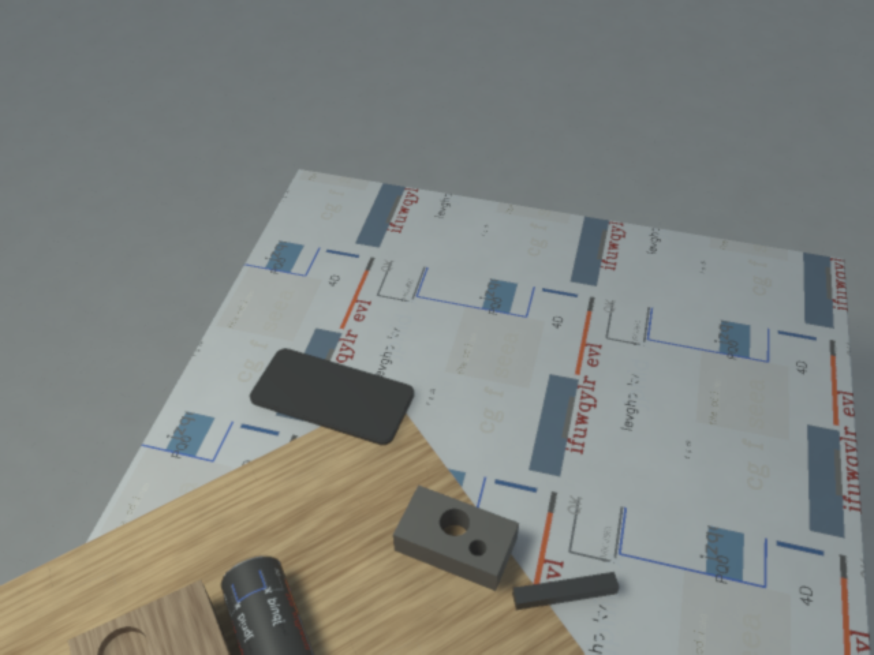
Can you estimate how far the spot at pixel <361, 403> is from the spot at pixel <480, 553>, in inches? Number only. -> 8
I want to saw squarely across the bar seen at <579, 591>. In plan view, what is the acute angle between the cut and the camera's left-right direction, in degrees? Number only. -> 81
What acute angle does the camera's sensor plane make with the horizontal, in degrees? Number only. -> 41
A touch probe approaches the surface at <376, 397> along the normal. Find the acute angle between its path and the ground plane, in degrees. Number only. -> 90
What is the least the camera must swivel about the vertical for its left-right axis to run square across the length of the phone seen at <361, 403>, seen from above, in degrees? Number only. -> 69
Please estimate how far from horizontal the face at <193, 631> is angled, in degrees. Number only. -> 0
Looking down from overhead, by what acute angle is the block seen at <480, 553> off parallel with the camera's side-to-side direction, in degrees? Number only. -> 23
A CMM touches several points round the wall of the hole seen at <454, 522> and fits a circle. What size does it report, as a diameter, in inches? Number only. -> 1
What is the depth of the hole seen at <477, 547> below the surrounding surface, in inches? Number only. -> 1
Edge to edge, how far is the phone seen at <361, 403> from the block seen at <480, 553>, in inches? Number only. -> 3
